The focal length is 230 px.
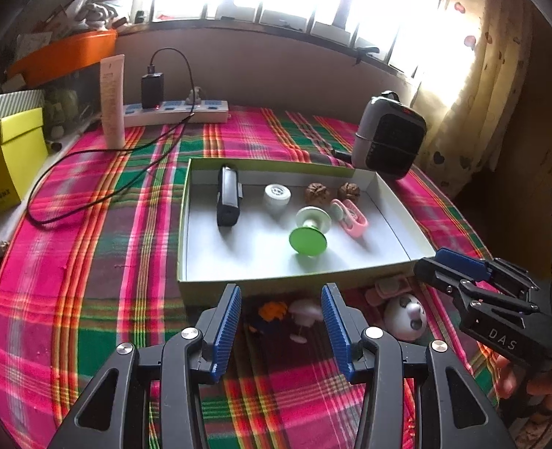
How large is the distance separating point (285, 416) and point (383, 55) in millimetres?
840

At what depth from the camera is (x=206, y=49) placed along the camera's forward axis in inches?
16.17

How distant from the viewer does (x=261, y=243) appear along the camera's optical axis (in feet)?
0.664

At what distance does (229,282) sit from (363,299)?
0.119 m

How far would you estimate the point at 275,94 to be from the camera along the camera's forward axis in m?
0.537

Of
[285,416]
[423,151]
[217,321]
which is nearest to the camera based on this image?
[217,321]

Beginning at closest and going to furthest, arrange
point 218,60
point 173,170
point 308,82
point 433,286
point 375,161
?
point 433,286 < point 173,170 < point 375,161 < point 218,60 < point 308,82

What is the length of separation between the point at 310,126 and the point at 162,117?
30.8cm

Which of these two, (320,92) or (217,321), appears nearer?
(217,321)

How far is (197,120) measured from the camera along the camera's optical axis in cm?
36.4

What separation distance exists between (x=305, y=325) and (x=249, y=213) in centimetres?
12.3

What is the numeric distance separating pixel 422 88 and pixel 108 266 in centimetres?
87.3

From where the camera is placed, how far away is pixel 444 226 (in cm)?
30.5

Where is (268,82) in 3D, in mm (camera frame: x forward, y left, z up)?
(510, 22, 370)

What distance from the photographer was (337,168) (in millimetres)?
269

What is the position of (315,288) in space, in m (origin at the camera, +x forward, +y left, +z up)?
(0.162, -0.029, -0.047)

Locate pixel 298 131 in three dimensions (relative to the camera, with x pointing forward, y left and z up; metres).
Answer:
(0.424, -0.043, 0.184)

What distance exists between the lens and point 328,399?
0.389 ft

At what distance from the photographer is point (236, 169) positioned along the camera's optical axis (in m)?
0.233

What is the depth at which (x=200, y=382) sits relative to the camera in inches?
2.43

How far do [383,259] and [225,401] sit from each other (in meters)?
0.199

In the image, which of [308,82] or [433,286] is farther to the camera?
[308,82]

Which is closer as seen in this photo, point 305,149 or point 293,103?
point 305,149
